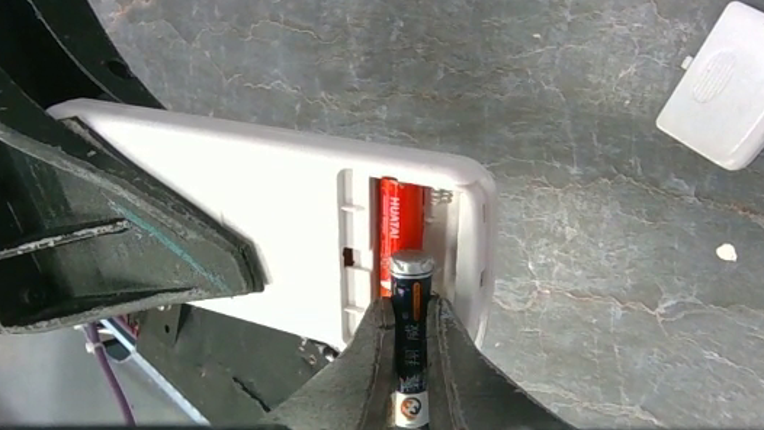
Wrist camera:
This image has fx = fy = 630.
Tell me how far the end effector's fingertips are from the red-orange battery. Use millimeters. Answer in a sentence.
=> I estimate 28 millimetres.
